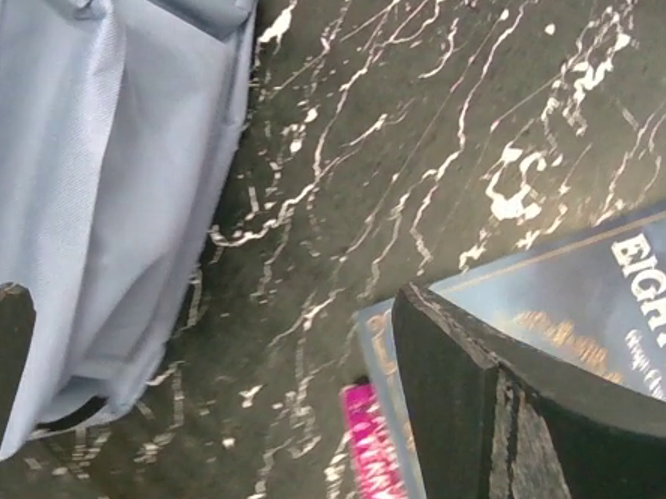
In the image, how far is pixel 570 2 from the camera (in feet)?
1.237

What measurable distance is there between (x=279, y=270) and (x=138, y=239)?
11.7 cm

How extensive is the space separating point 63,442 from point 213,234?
0.196 meters

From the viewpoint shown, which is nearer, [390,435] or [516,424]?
[516,424]

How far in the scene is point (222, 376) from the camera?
0.427 meters

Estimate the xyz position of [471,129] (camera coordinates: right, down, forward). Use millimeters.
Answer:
(79, -70, 389)

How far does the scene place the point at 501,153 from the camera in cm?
38.3

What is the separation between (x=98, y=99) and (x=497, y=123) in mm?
226

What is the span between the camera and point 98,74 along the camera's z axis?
26.6 centimetres

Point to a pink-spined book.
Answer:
[377, 471]

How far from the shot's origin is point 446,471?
119 millimetres

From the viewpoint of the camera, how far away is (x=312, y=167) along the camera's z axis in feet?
1.371

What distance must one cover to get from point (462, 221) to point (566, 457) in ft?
1.035

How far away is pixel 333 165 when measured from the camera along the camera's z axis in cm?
41.3

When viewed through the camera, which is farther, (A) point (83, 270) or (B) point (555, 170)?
(B) point (555, 170)

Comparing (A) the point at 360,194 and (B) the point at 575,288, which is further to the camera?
(A) the point at 360,194

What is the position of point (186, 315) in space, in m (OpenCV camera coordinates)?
(-0.101, 0.045, 0.439)

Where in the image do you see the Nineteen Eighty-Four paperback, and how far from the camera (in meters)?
[656, 291], 0.322 meters

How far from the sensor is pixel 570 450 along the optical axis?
0.252ft
